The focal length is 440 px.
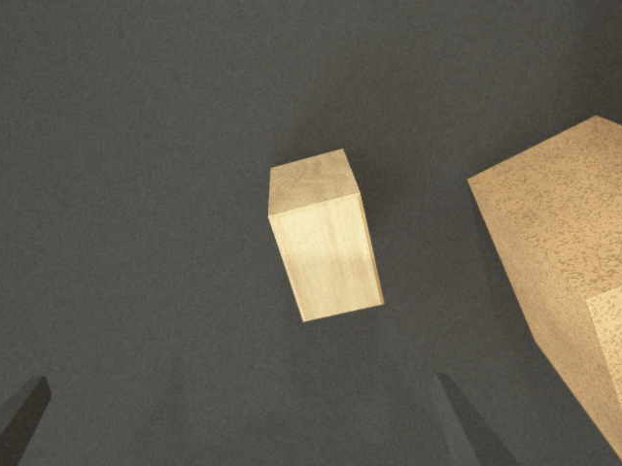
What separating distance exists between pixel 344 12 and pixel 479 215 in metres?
0.120

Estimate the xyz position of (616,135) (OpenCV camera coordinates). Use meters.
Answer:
(0.126, -0.040, 0.193)

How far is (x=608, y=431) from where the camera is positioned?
0.204 m

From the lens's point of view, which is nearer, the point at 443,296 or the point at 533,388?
the point at 443,296

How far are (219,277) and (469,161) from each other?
142 millimetres

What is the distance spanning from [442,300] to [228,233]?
0.417 feet

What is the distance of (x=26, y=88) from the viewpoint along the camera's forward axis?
189 mm

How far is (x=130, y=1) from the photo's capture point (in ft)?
0.578

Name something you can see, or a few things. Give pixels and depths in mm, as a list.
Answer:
- box [603, 266]: 145 mm
- block [324, 236]: 172 mm

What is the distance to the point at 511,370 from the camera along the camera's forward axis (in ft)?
0.948

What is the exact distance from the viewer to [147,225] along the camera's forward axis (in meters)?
0.225

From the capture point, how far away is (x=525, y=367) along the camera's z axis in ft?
0.945

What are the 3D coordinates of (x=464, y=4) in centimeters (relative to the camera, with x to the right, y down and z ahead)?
(6.2, -9.3, 18.6)

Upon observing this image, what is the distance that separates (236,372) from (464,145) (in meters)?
0.186

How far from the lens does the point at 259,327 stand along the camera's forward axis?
0.857 ft

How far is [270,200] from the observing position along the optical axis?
0.589ft
